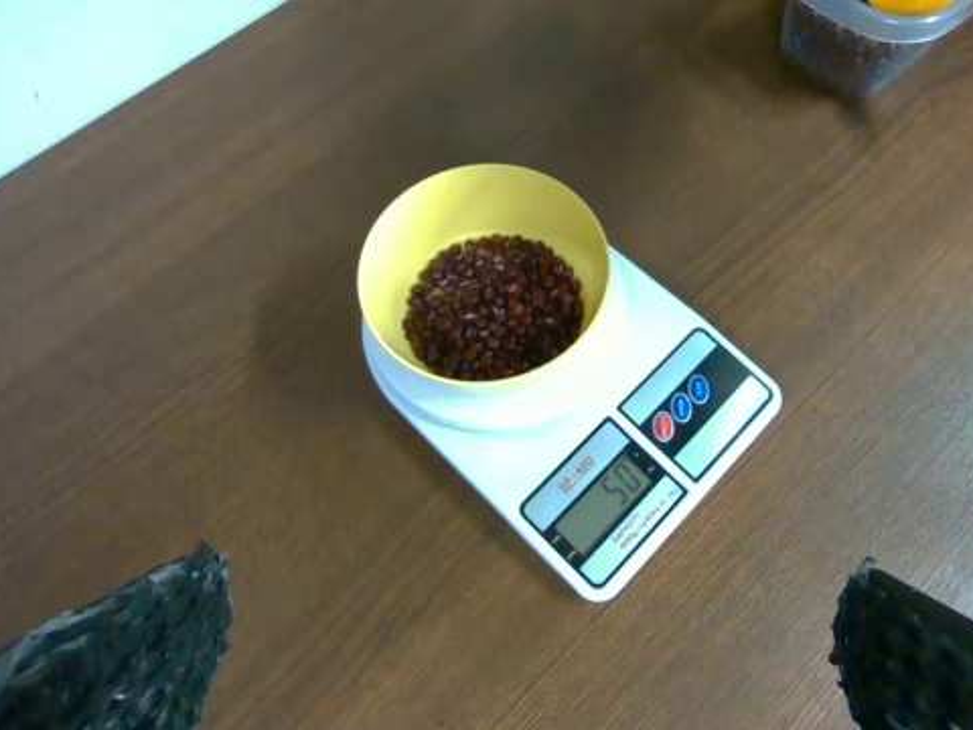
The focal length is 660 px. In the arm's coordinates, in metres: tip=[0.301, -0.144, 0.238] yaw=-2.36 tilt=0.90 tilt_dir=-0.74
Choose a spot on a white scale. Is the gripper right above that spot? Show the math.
White scale: pixel (596, 477)
Spot straight below the gripper: (568, 653)
Error right in the image ≈ 0.015 m
Error up in the image ≈ 0.082 m
Image right, in the arm's axes = (cos(yaw), sin(yaw)) = (cos(-2.36), sin(-2.36)) = (-0.710, -0.704)
Image up, in the arm's axes = (-sin(yaw), cos(yaw)) = (0.704, -0.710)
Move = error right * image right + error up * image up = 0.015 * (-0.710, -0.704) + 0.082 * (0.704, -0.710) = (0.047, -0.069) m
Goal = tip + move = (0.301, -0.144) + (0.047, -0.069) = (0.348, -0.213) m
Distance to move = sqrt(0.047^2 + (-0.069)^2) = 0.083 m
Lined up (within 0.02 m)? 0.083 >= 0.02, so no
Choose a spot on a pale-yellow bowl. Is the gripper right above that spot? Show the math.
Pale-yellow bowl: pixel (475, 201)
Spot straight below the gripper: (568, 653)
Error right in the image ≈ -0.046 m
Error up in the image ≈ 0.216 m
Image right, in the arm's axes = (cos(yaw), sin(yaw)) = (cos(-2.36), sin(-2.36)) = (-0.710, -0.704)
Image up, in the arm's axes = (-sin(yaw), cos(yaw)) = (0.704, -0.710)
Move = error right * image right + error up * image up = -0.046 * (-0.710, -0.704) + 0.216 * (0.704, -0.710) = (0.185, -0.121) m
Goal = tip + move = (0.301, -0.144) + (0.185, -0.121) = (0.486, -0.265) m
Distance to move = sqrt(0.185^2 + (-0.121)^2) = 0.221 m
Lined up (within 0.02 m)? 0.221 >= 0.02, so no
